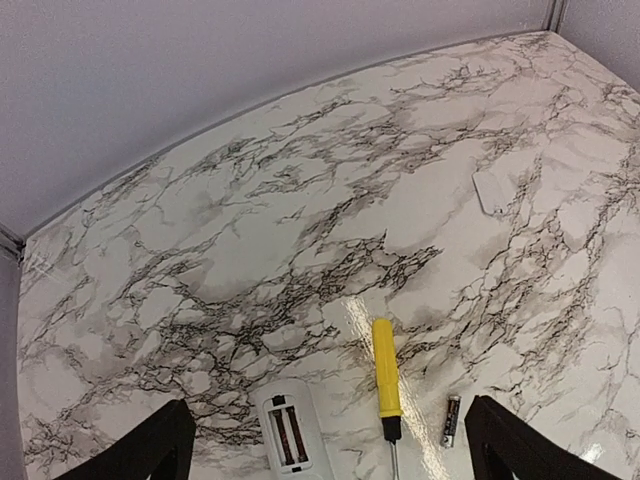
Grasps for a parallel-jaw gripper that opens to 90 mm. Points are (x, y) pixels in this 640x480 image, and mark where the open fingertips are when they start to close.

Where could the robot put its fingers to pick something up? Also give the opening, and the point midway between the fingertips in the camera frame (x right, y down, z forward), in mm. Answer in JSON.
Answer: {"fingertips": [[430, 420], [471, 423]], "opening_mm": 34, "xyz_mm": [98, 137, 229]}

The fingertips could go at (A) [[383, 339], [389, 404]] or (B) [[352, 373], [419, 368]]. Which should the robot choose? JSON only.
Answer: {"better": "B", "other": "too_narrow"}

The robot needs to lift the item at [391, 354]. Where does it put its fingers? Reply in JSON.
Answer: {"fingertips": [[364, 386], [411, 379]]}

